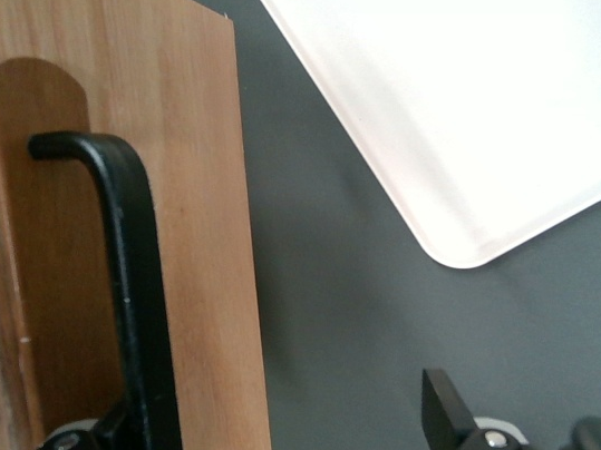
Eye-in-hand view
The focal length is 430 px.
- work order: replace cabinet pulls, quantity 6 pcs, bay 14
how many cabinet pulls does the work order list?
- 6 pcs
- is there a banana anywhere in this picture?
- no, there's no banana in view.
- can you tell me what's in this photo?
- a wooden panel with a black bar handle sits on the left beside a dark grey surface, with a white tray-like object at the upper right and black gripper parts at the bottom edge.
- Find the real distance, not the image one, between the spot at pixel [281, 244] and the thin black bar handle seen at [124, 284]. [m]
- 0.30 metres.
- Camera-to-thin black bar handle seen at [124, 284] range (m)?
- 0.11 metres.
